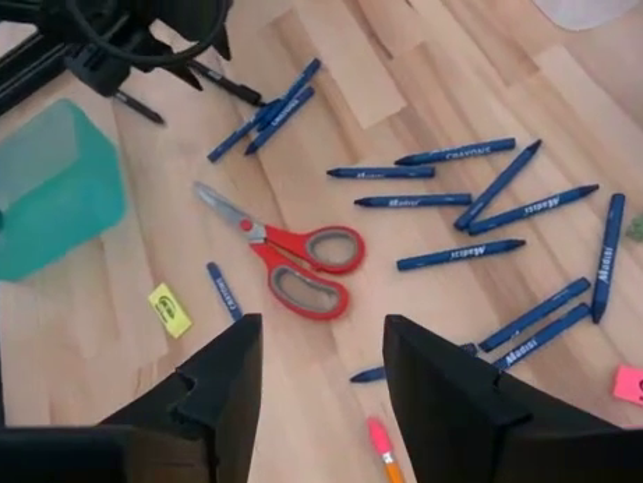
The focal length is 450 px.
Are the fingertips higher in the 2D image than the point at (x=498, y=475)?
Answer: yes
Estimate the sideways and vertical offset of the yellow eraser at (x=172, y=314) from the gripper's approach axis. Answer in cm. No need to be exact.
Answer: 11 centimeters left, 13 centimeters down
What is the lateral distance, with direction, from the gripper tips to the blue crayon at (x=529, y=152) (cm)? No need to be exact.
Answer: 17 centimeters right
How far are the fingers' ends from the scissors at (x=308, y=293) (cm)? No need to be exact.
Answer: 25 centimeters
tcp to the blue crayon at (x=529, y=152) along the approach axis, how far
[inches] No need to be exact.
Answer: 9 inches
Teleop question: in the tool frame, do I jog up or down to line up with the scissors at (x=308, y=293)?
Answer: down
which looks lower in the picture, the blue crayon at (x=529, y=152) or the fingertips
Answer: the fingertips
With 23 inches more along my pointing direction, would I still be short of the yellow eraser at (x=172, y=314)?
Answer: no
